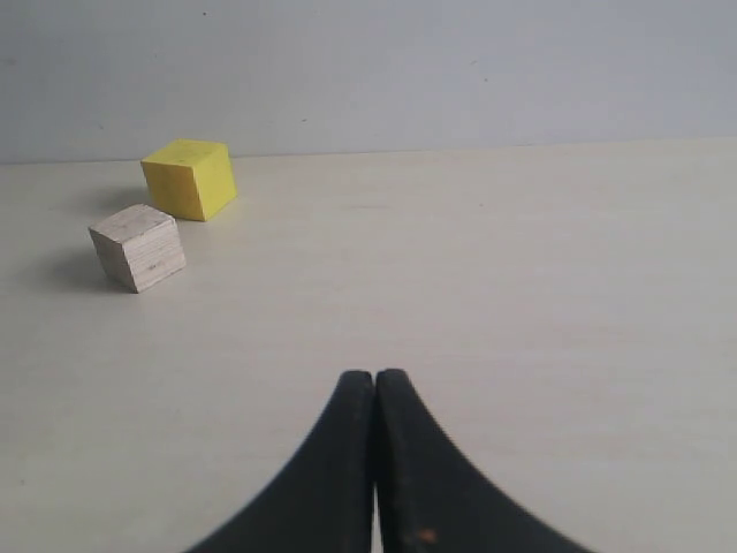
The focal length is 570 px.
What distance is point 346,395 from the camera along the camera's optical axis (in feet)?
0.337

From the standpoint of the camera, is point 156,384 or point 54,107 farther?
point 54,107

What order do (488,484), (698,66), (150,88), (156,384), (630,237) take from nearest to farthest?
(488,484)
(156,384)
(630,237)
(698,66)
(150,88)

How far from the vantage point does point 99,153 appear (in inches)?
28.26

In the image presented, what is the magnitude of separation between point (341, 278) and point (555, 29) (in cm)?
36.1

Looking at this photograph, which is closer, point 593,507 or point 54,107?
point 593,507

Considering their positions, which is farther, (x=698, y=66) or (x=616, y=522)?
(x=698, y=66)

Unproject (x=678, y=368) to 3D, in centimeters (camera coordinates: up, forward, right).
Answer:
(-7.3, 36.8, 20.1)

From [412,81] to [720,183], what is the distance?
1.090ft

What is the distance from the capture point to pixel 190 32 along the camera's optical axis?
24.73 inches

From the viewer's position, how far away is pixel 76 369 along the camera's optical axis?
0.402 meters

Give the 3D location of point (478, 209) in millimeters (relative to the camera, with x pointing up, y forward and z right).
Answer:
(44, 558, 110)

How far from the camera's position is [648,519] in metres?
0.286

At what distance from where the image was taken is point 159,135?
69.9cm

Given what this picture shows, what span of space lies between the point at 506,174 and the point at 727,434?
0.353 meters

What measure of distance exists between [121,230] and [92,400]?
14.5cm

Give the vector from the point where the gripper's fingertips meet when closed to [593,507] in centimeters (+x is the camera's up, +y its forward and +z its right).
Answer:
(-9.5, 17.2, 11.4)

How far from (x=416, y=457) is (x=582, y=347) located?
1.112ft

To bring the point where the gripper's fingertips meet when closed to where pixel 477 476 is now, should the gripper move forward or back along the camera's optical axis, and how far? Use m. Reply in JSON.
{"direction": "back", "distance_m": 0.042}

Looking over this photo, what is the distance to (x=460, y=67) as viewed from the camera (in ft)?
2.064

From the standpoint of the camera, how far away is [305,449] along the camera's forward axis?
8.5 cm

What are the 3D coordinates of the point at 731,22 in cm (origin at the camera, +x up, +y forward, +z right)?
(23.7, 58.6, 37.5)

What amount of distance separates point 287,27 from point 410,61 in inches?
5.46

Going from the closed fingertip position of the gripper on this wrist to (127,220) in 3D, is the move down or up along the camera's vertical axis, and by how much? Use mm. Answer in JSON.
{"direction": "up", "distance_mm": 62}

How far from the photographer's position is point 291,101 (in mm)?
664

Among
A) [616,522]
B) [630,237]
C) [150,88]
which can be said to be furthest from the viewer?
[150,88]

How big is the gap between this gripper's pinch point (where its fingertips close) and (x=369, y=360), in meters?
0.273
